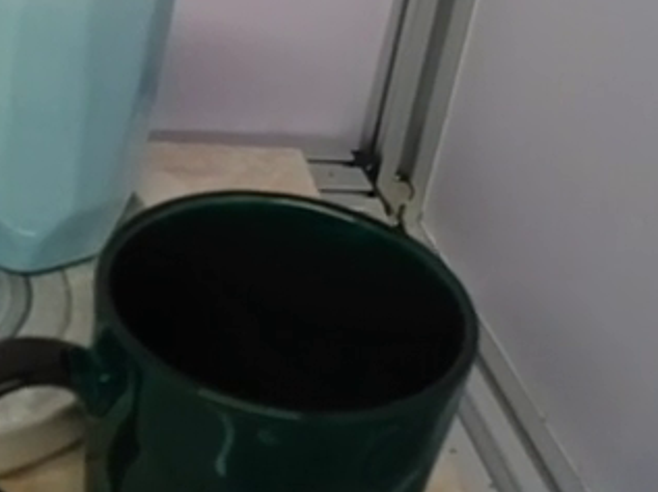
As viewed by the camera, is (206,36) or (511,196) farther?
(206,36)

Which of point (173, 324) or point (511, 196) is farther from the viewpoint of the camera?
point (511, 196)

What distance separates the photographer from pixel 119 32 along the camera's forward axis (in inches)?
11.83

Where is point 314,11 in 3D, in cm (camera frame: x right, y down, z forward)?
(-0.6, -11.3, 50.5)

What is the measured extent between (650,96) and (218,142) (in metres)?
0.227

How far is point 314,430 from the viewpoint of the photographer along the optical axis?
210 millimetres

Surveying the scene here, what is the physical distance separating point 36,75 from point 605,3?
0.702ft

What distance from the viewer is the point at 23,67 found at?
294 millimetres

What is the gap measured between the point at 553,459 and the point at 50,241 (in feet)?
0.653

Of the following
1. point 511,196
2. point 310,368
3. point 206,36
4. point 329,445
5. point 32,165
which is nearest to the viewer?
point 329,445

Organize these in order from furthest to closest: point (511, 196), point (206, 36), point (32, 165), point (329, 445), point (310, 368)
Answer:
1. point (206, 36)
2. point (511, 196)
3. point (32, 165)
4. point (310, 368)
5. point (329, 445)

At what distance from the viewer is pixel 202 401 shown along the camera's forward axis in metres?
0.209

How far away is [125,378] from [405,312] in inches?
3.19

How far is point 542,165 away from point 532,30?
2.28 inches

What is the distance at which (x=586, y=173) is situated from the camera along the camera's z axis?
402mm

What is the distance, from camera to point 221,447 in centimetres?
21.4

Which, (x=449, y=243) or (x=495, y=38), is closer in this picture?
(x=495, y=38)

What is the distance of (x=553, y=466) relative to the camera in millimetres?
390

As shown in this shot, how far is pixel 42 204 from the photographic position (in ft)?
1.066

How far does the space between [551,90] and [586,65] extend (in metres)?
0.027

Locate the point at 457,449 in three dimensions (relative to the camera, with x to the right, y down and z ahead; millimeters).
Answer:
(44, 69, 362)

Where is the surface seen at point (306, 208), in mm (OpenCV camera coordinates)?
(-6, -10, 277)

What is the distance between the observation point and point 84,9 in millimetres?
288
